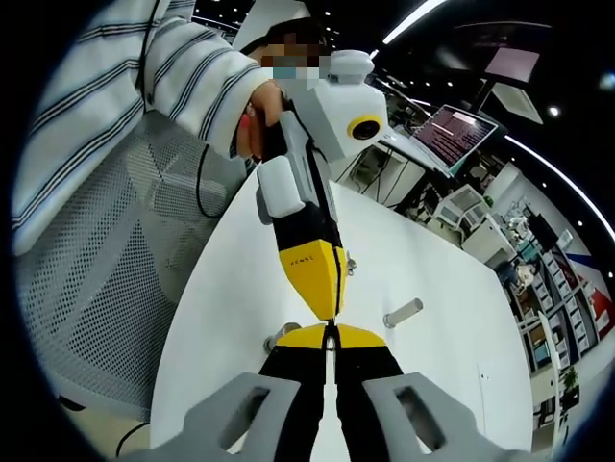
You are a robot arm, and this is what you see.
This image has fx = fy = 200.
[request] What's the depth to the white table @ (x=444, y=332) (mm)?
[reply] 322 mm
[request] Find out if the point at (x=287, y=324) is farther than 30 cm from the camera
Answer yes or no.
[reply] no
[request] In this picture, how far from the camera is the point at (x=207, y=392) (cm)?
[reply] 12.8 cm
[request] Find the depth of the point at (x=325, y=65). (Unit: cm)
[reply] 10.7 cm
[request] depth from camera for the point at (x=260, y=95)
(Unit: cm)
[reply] 12.7 cm
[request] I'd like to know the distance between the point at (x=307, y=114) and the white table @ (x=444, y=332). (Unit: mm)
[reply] 429 mm
